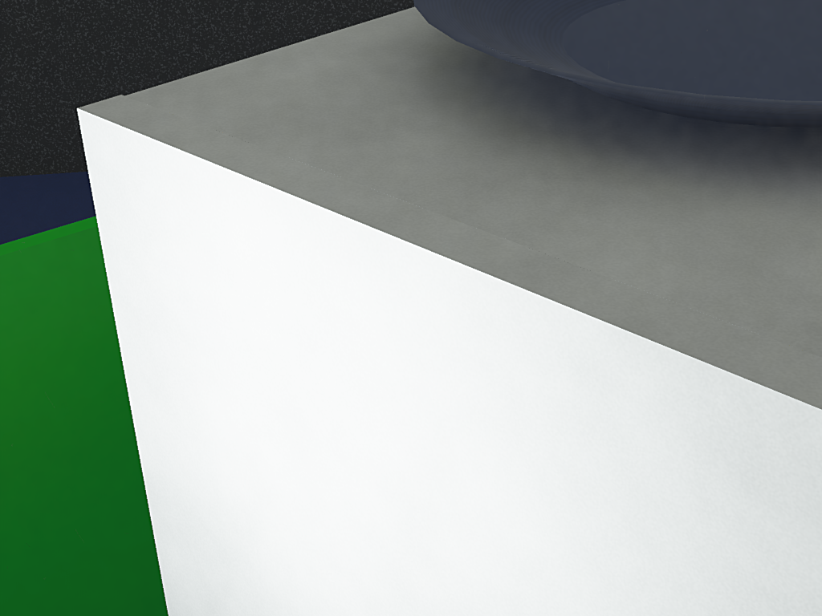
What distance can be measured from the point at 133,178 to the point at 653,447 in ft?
0.621

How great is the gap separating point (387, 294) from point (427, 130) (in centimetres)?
7.1

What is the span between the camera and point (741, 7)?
1.409ft

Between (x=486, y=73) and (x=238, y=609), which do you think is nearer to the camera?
(x=486, y=73)

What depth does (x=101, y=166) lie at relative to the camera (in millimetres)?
372

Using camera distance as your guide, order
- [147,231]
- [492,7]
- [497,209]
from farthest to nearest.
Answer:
[492,7], [147,231], [497,209]

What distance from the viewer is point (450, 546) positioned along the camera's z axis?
31.3 centimetres

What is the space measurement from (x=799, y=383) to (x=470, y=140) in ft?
0.464

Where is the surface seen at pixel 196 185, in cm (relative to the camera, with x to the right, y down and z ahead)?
(-6.1, -3.5, 33.6)

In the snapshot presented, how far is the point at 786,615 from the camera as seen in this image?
23.8cm

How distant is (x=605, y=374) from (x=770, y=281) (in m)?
0.043

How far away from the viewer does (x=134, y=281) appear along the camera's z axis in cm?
38.5

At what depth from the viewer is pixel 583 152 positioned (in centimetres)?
32.4

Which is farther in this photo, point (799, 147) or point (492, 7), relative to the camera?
point (492, 7)

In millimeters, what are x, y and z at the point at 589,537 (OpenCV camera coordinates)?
(41, 53, 272)

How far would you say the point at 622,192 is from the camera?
0.301 m

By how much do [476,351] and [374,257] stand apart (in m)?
0.036

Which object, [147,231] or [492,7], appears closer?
[147,231]

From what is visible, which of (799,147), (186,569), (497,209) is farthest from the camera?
(186,569)

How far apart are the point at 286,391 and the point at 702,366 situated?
14.8 cm

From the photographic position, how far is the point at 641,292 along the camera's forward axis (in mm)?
253

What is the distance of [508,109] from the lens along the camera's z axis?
35.6cm

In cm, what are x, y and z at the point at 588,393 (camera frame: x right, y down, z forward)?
(3.8, 1.8, 25.4)
